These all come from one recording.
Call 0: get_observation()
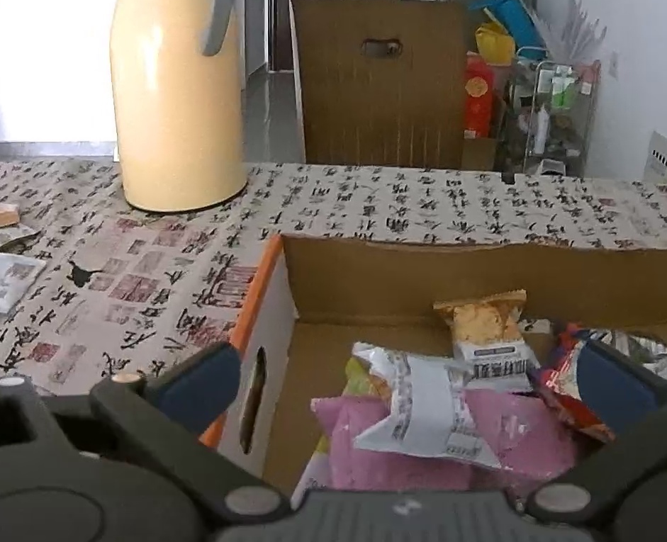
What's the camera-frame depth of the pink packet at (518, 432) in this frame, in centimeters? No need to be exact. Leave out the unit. 25
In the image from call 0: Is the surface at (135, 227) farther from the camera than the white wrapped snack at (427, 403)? yes
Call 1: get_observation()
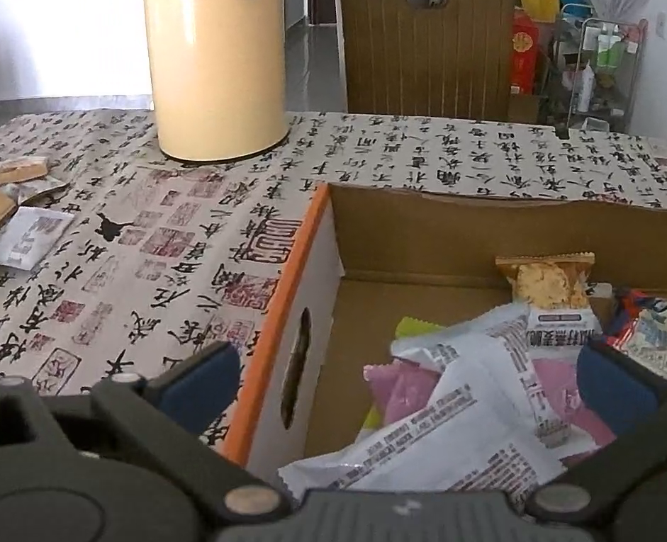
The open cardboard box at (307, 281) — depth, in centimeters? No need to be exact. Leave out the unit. 26
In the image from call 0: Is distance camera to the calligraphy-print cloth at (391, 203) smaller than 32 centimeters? no
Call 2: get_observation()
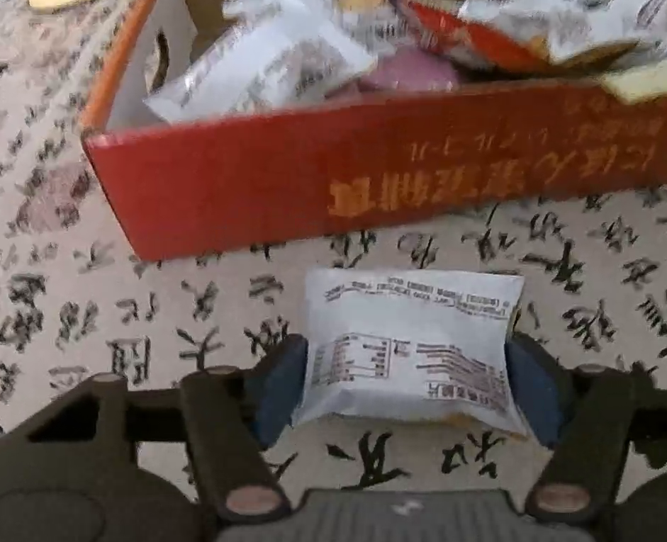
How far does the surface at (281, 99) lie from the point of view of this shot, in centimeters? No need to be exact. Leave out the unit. 20
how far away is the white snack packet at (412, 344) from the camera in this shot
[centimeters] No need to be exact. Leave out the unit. 14
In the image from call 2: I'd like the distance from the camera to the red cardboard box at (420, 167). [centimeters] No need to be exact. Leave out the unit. 20
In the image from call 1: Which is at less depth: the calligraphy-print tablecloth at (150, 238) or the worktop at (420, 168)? calligraphy-print tablecloth
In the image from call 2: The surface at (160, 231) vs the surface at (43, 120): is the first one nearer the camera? yes
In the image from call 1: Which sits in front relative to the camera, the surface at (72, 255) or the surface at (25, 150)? surface at (72, 255)
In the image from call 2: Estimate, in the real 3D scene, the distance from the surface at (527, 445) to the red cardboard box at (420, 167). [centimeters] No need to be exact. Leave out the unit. 11
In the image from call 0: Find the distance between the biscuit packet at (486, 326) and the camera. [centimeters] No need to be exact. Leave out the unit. 32
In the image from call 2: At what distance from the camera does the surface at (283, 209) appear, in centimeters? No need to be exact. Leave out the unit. 21
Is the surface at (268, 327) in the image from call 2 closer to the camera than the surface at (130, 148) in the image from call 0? yes
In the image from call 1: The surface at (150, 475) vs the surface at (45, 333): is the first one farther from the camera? no
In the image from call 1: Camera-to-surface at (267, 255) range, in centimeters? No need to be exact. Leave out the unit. 38
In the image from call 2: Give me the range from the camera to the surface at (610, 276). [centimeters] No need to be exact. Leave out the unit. 20
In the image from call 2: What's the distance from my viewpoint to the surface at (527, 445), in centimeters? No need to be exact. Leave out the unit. 16
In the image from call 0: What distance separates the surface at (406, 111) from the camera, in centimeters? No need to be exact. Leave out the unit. 112
